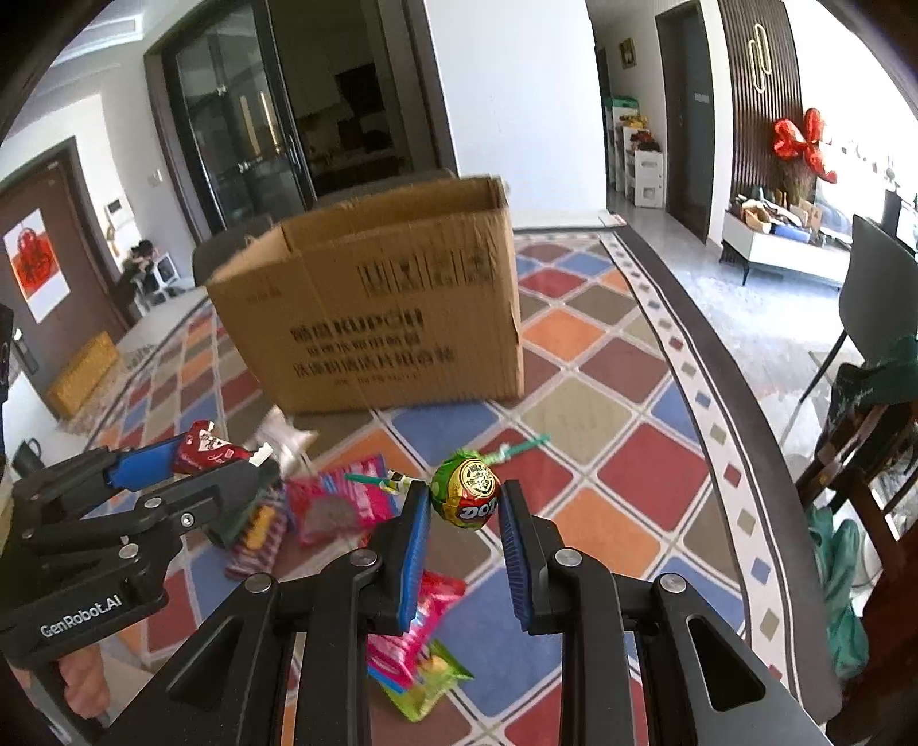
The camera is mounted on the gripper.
(1) Would an on-camera flash light the green packet at pixel 441,672 less strongly than the pink packet at pixel 330,506?
1) yes
2) no
Solution: 2
(2) Rotate this image 180 degrees: would the red candy packet at pixel 390,656 then appear higher than the round green foil-wrapped lollipop at pixel 463,485?
1) no
2) yes
Solution: 2
(3) First claim: the red candy packet at pixel 390,656 is closer to the camera than the pink packet at pixel 330,506. Second claim: the pink packet at pixel 330,506 is closer to the camera than the red candy packet at pixel 390,656. Which should be rejected, the first claim or the second claim?
1) the second claim
2) the first claim
Solution: 1
